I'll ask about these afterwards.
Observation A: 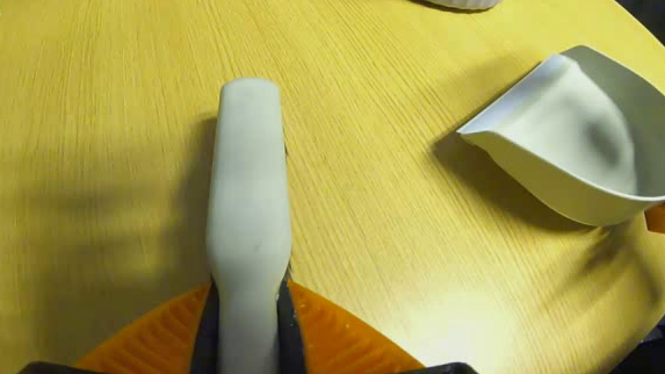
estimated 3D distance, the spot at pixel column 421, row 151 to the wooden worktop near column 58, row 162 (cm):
23.7
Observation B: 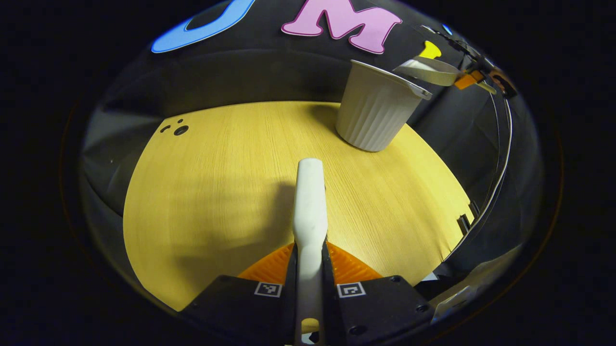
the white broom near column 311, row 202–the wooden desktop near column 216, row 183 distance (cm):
20.7
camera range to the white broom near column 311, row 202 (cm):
14.3
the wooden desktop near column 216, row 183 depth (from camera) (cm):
25.3
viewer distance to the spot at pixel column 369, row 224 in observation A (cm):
21.1
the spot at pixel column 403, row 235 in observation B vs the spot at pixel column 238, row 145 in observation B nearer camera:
spot at pixel column 403, row 235 in observation B
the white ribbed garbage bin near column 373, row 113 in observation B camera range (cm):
29.0
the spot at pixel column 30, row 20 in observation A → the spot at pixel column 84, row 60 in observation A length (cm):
12.4
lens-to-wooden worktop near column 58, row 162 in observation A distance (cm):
19.1
